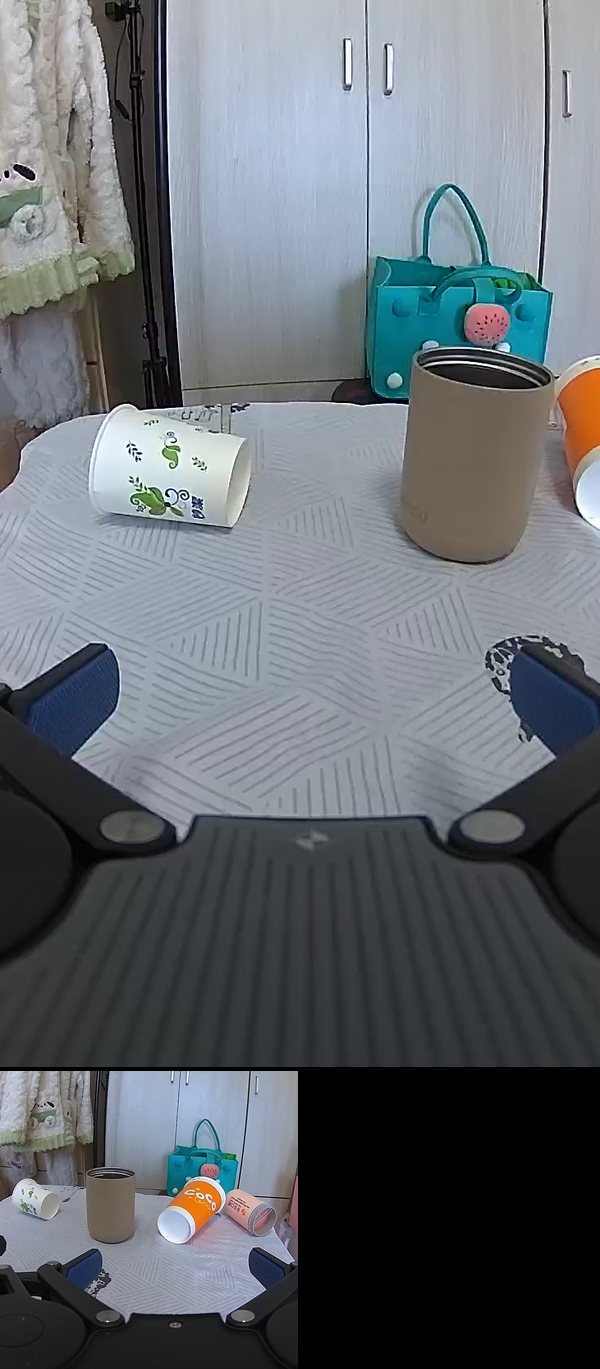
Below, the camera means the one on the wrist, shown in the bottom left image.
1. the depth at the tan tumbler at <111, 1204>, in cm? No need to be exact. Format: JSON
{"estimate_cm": 31}
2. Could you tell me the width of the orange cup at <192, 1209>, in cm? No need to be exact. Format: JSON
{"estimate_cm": 7}
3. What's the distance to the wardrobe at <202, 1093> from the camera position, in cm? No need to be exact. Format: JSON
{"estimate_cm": 101}
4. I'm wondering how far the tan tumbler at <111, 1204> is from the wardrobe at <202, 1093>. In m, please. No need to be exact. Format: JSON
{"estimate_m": 0.90}
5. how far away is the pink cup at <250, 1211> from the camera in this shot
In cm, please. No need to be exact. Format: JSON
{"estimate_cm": 38}
